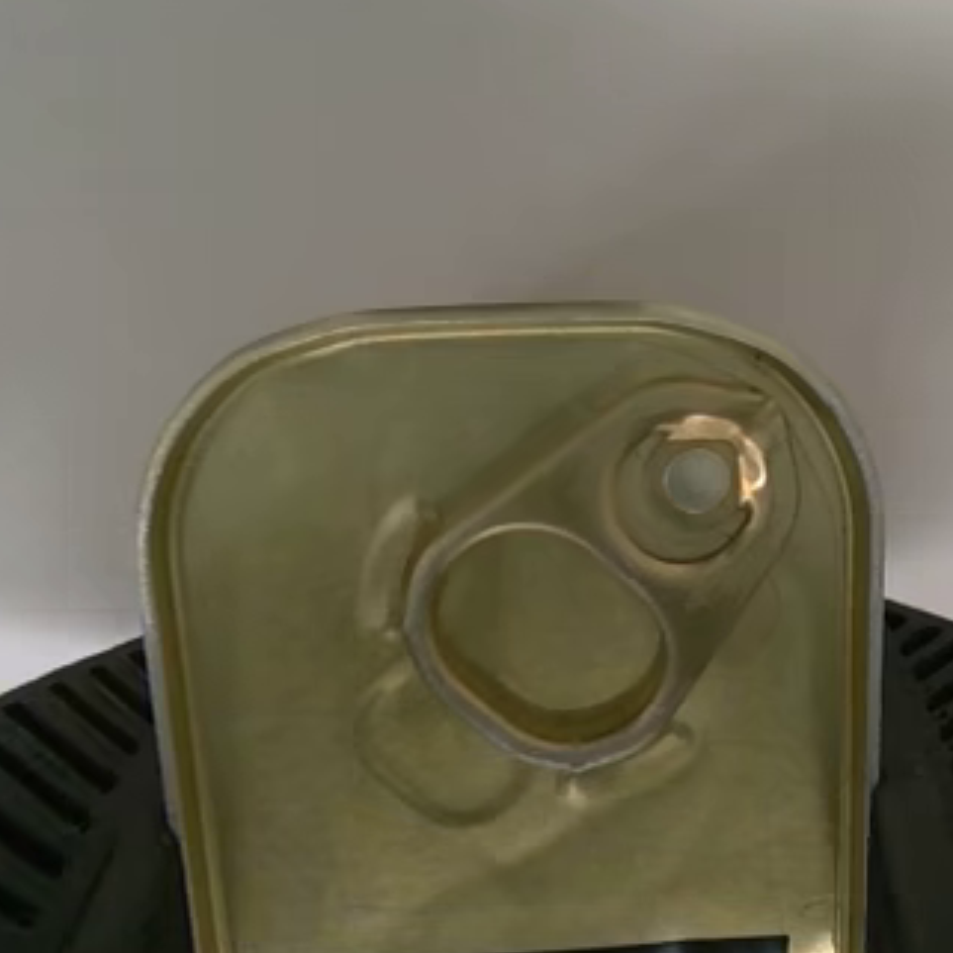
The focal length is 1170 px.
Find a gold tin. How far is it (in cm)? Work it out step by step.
Pixel: (509, 583)
Opposite edges: (170, 788), (868, 788)
Apparent size = 868 − 170 = 698 px
True size ≈ 5.2 cm
Depth = focal length × true size ÷ apparent size = 1170 × 5.2 ÷ 698 = 8.7 cm
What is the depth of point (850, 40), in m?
0.15
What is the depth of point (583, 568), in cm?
8.4
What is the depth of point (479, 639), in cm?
8.5
